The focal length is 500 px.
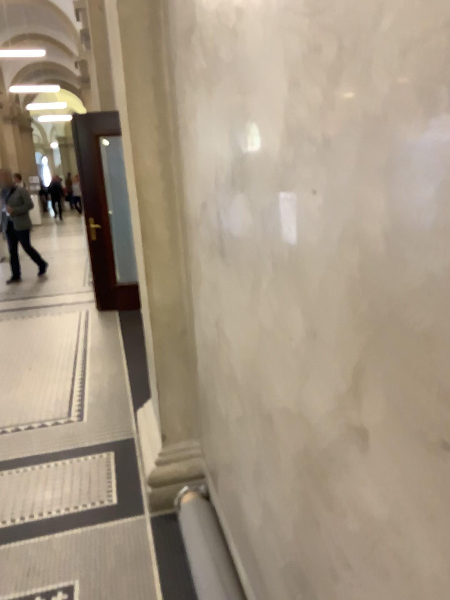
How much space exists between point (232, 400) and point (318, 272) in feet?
2.58

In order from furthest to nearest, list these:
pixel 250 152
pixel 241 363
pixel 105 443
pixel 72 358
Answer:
pixel 72 358 > pixel 105 443 > pixel 241 363 > pixel 250 152

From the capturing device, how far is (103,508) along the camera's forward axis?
233cm

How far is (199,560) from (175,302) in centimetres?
101

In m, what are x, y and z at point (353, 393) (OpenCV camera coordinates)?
(0.19, 0.14, 0.72)

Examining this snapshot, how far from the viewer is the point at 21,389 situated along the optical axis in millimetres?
3758

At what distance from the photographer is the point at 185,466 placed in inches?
90.7

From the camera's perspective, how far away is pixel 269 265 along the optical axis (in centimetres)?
102

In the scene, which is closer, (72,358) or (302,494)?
(302,494)

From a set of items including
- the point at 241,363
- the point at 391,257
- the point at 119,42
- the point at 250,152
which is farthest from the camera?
the point at 119,42

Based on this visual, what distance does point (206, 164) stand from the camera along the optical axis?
4.81 ft

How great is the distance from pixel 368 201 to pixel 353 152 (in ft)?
0.23

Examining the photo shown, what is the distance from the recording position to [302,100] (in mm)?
777

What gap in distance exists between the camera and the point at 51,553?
208 cm

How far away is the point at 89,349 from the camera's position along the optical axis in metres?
4.53

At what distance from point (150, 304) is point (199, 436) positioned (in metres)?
0.63

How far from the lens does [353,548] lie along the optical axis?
2.56 feet

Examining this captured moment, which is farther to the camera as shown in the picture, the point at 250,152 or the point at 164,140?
the point at 164,140

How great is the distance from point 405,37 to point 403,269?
0.80 ft

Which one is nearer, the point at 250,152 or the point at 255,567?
the point at 250,152

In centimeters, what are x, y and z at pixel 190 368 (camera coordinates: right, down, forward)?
(-16, 31, 223)

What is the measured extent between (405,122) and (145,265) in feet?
5.43

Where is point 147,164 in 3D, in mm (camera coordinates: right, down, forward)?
(-320, -548, 2029)
